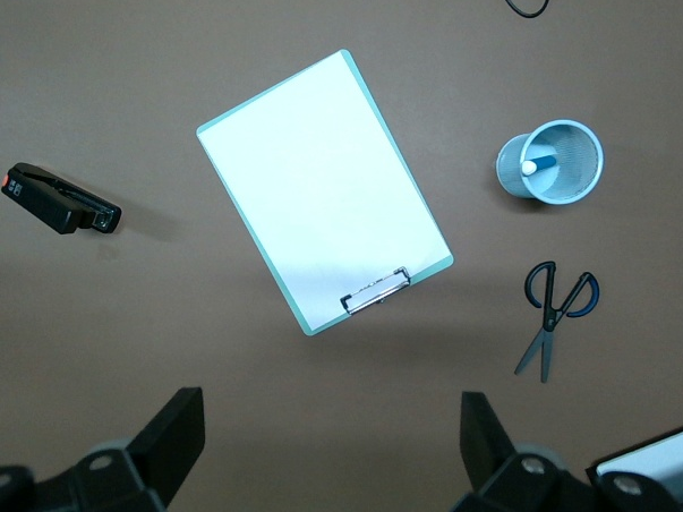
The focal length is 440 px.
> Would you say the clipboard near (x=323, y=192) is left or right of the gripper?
left
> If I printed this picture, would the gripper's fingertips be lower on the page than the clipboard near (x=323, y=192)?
yes
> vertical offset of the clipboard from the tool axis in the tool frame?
up: 77 millimetres
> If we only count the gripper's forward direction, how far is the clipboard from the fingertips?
about 419 millimetres
